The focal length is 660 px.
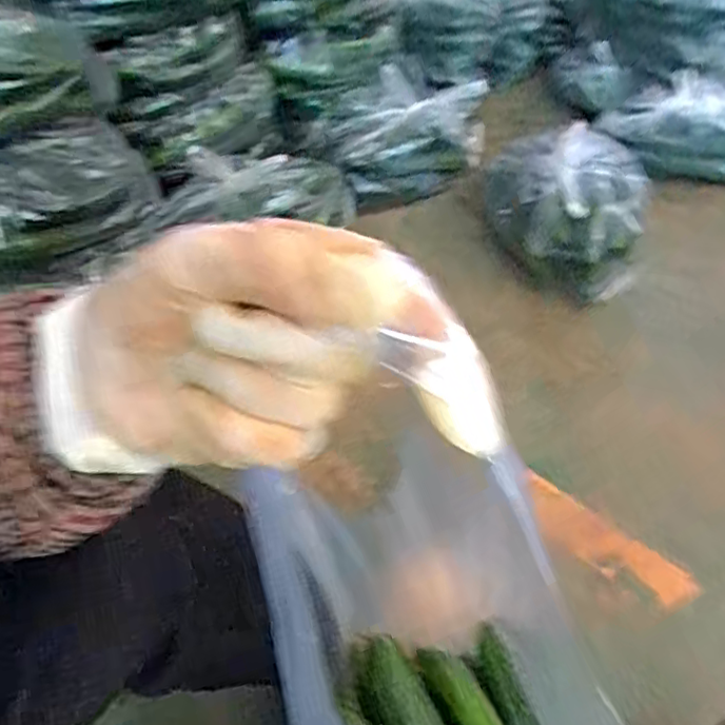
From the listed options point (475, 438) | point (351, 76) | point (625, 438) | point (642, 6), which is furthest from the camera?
point (351, 76)

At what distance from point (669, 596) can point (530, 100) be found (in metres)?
1.328

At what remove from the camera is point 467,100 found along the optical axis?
149.0 cm

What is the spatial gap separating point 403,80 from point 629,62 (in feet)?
1.795

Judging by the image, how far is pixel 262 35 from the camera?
6.211 feet

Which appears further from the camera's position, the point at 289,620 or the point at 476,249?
the point at 476,249

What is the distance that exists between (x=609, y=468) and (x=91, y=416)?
0.836 m

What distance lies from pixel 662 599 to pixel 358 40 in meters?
1.400

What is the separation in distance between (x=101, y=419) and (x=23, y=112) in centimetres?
87.1

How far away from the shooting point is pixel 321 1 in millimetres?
1470

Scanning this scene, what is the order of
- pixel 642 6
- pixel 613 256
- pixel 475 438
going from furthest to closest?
pixel 642 6
pixel 613 256
pixel 475 438

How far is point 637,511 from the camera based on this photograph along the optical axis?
886mm

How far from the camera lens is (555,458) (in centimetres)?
91.2

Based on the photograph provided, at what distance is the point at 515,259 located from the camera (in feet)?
3.698

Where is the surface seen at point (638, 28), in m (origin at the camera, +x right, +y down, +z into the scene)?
(0.635, -0.769, 1.510)

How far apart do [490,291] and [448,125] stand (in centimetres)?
47.5

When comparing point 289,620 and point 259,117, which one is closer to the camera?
point 289,620

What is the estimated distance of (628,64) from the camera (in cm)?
157.7

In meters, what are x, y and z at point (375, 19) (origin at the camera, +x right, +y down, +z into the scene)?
(0.032, -0.837, 1.599)

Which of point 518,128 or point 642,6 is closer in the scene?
point 642,6

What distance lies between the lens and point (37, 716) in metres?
0.387

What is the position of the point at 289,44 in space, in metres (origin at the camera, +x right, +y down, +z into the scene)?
(-0.176, -0.762, 1.572)

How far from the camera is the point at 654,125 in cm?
135.1
